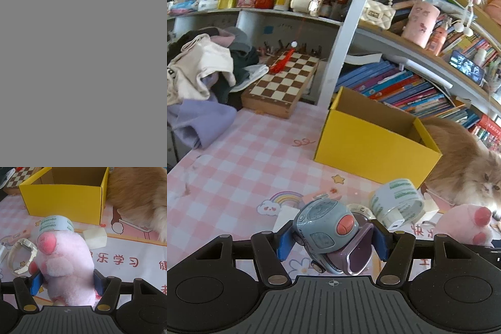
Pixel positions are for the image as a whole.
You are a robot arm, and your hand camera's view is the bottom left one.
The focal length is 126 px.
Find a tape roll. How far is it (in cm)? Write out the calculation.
Position in the image: (55, 225)
Edge pixels: (39, 225), (72, 222)
Apparent size = √((72 - 39)² + (225 - 222)²) = 33 px
Physical size ≈ 7.0 cm
Depth = focal length × physical size / apparent size = 126 × 7.0 / 33 = 26.7 cm
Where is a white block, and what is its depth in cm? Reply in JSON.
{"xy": [95, 238], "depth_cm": 26.6}
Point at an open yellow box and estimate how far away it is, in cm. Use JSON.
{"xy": [64, 200], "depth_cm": 31.5}
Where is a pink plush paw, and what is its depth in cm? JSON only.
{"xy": [65, 261], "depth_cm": 11.6}
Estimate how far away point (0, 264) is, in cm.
29.8
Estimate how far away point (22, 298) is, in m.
0.064
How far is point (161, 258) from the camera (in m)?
0.246
